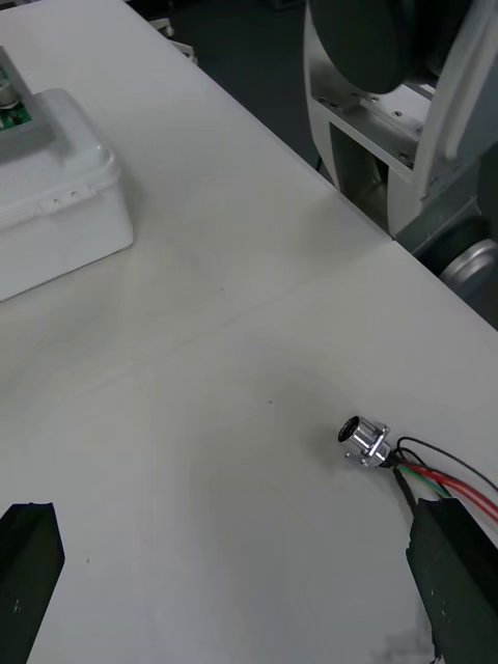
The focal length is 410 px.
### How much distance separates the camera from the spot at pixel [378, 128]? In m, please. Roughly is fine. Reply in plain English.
Along the camera's viewing axis, the spot at pixel [378, 128] is 0.40 m out.

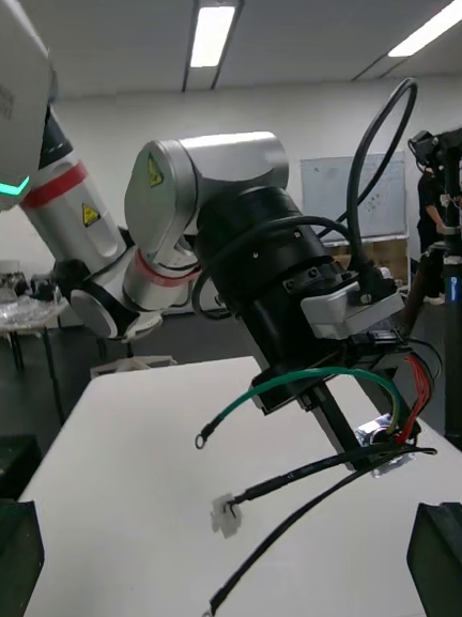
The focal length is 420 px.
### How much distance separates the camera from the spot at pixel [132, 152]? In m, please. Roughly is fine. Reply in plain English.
Along the camera's viewing axis, the spot at pixel [132, 152] is 4.80 m out.

